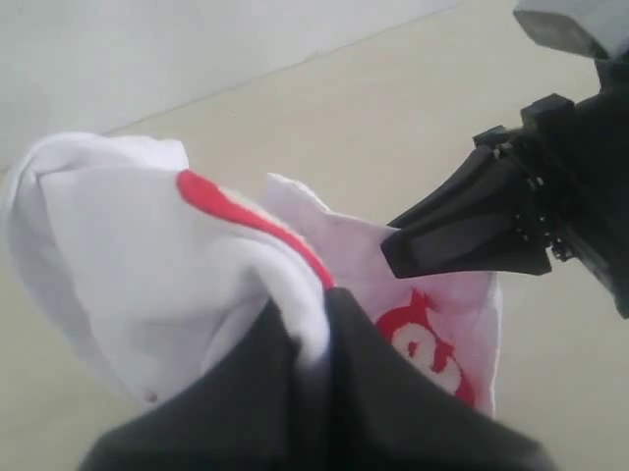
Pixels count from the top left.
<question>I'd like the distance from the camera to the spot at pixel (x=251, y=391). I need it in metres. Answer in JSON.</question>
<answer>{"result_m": 0.074}</answer>
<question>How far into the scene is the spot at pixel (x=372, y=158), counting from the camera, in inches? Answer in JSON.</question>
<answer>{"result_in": 23.1}</answer>
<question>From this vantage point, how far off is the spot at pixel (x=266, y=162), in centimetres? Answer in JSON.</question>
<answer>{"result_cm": 58.9}</answer>
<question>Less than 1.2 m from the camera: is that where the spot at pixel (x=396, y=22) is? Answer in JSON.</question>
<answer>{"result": true}</answer>
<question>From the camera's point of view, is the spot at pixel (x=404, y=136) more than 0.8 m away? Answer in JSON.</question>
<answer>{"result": false}</answer>
